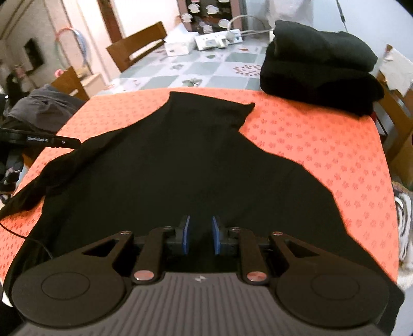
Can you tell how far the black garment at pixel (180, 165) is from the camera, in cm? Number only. 27.9
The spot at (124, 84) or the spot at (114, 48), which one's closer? spot at (124, 84)
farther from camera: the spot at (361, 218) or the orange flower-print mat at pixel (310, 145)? orange flower-print mat at pixel (310, 145)
